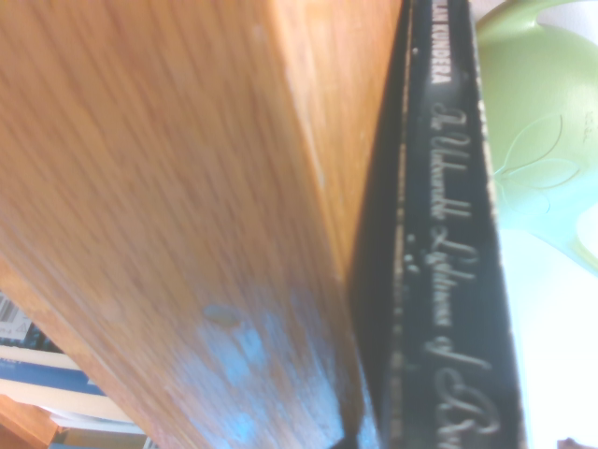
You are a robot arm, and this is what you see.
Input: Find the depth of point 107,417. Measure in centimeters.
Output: 43.3 centimeters
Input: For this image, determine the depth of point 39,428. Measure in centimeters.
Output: 47.4 centimeters
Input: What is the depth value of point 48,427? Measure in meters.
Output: 0.482 meters
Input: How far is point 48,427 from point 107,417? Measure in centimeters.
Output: 8.6 centimeters
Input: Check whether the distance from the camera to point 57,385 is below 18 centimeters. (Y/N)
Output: N
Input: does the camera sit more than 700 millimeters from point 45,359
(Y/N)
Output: N
